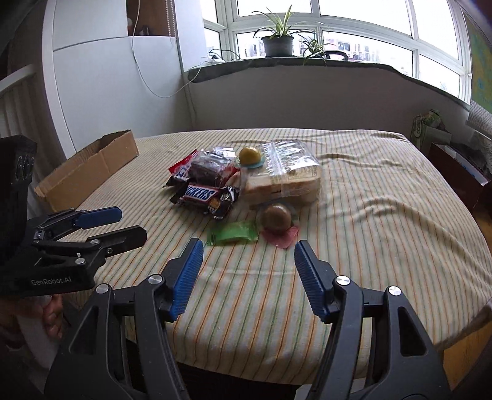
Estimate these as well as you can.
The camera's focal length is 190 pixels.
I want to know how far the yellow candy located at (250, 156) is from the camera.
Answer: 20.7 centimetres
How far does the small green packet located at (243, 231) extend at its longest?
Answer: 4.8 centimetres
Estimate the distance that separates the small green packet located at (243, 231) and the striped bedspread located at (386, 220).
Answer: 15.1 centimetres
